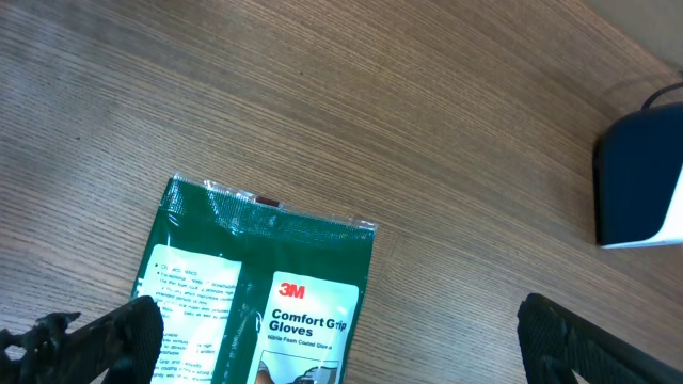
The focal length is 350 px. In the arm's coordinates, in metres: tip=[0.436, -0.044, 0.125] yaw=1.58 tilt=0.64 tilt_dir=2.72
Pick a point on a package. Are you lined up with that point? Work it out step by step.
Package: at (252, 273)
Where the gripper would land, going straight down: (278, 269)
Error right in the picture ≈ -0.016 m
Error up in the picture ≈ -0.002 m
Picture right, in the arm's axes = (cos(yaw), sin(yaw)) = (cos(1.58), sin(1.58)) = (-0.009, 1.000)
Picture up, in the arm's axes = (-sin(yaw), cos(yaw)) = (-1.000, -0.009)
Move = error right · picture right + error up · picture up = -0.016 · (-0.009, 1.000) + (-0.002) · (-1.000, -0.009) = (0.002, -0.016) m
Goal = tip + move = (0.436, -0.044) + (0.002, -0.016) = (0.438, -0.060) m
Length of the move = √(0.002² + (-0.016)²) = 0.016 m
Lined up (within 0.02 m)? 0.016 < 0.02, so yes
